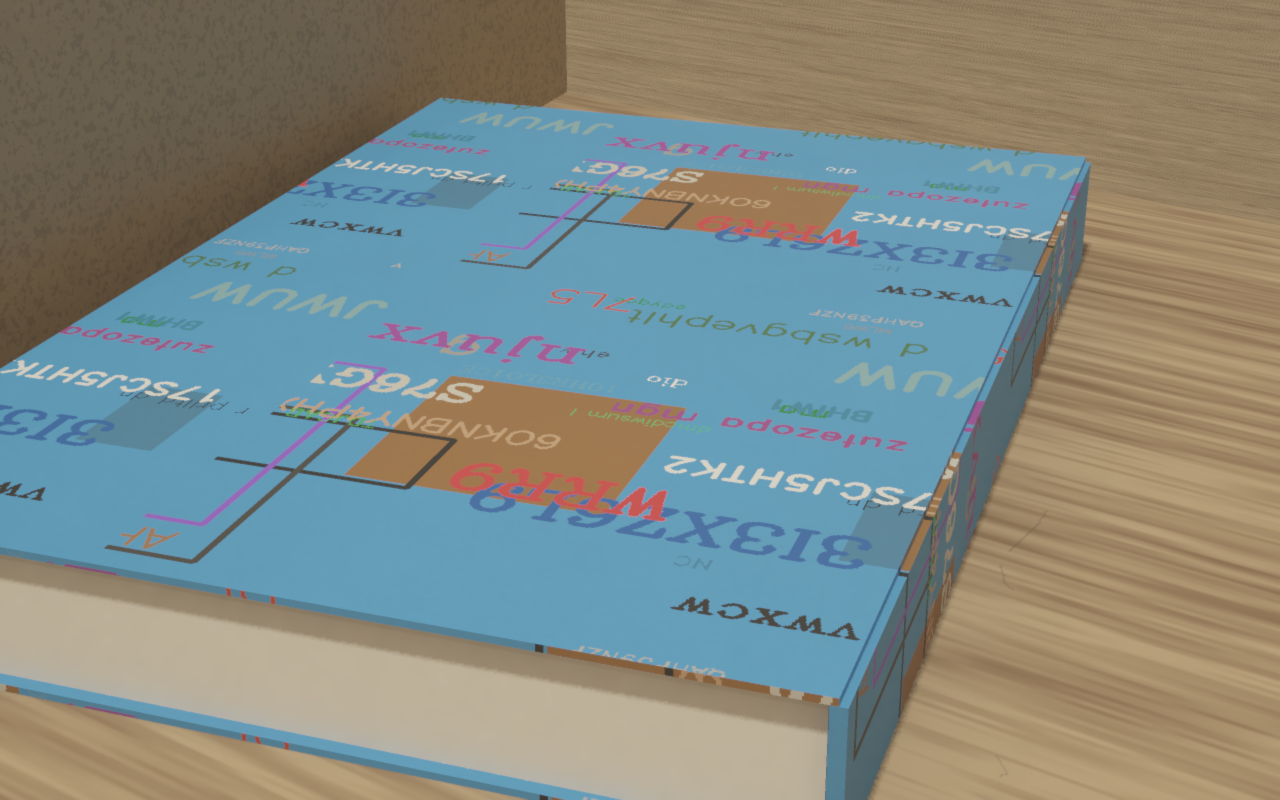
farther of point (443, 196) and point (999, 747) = point (443, 196)
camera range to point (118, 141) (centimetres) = 32.2
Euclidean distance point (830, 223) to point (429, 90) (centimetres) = 12.4
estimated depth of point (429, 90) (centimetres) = 41.8
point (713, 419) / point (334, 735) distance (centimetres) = 6.7
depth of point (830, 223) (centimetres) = 32.9
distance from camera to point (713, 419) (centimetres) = 25.7
